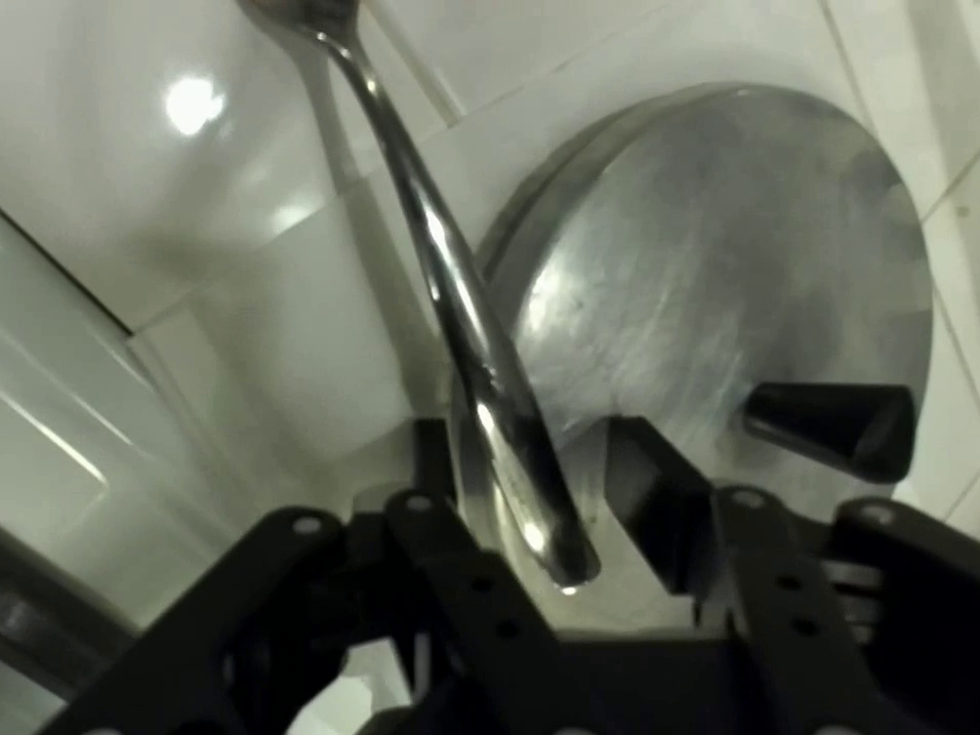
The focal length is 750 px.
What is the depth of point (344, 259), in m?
0.161
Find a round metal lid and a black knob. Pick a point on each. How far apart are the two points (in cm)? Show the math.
Round metal lid: pixel (690, 255), depth ≈ 17.2 cm
Black knob: pixel (834, 426), depth ≈ 16.9 cm
Offset in the image plane ≈ 5.0 cm
Depth offset = 17.2 - 16.9 = 0.3 cm
Straight-line distance = sqrt(offset in the image plane^2 + depth offset^2) = sqrt(5.0^2 + 0.3^2) = 5.0 cm
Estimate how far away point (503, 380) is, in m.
0.151
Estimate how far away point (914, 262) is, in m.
0.208
